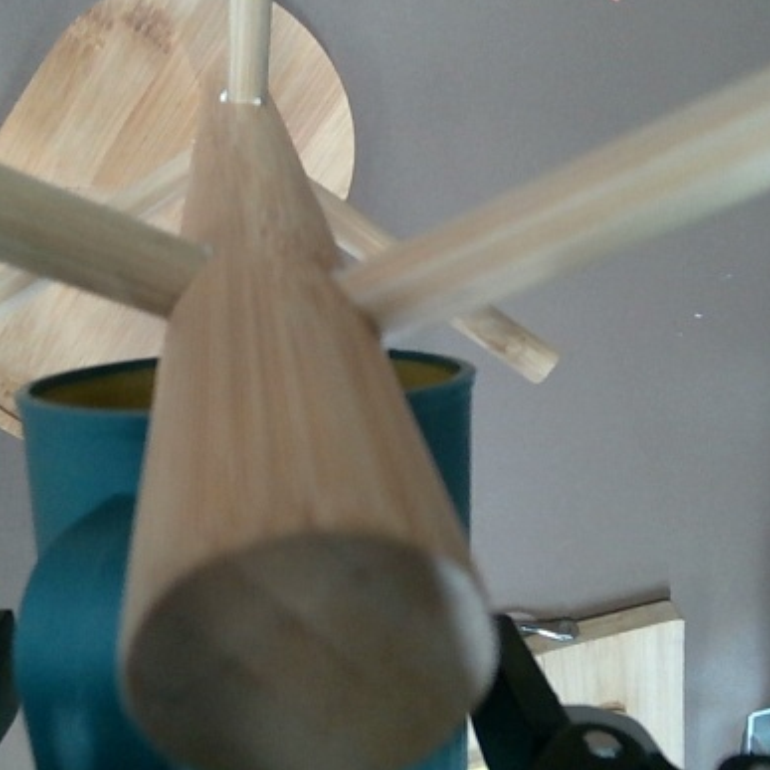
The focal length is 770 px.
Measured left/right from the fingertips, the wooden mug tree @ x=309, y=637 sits 1.2 cm right.
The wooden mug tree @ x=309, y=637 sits 4.5 cm from the camera.
